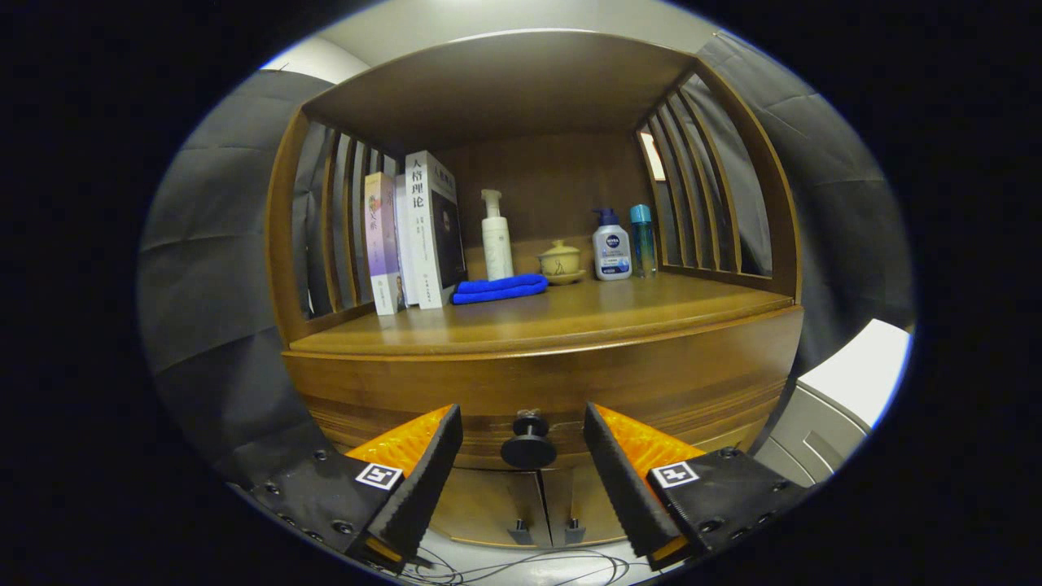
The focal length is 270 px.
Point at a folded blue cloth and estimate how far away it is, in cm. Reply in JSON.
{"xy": [499, 289], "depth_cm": 35.5}
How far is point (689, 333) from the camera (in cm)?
16.5
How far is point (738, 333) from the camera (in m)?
0.16
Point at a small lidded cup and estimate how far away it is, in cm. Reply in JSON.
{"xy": [560, 260], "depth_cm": 41.5}
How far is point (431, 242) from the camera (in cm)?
33.6
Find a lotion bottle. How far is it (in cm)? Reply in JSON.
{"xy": [611, 247], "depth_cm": 41.1}
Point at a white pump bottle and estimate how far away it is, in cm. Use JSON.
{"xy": [496, 236], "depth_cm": 40.5}
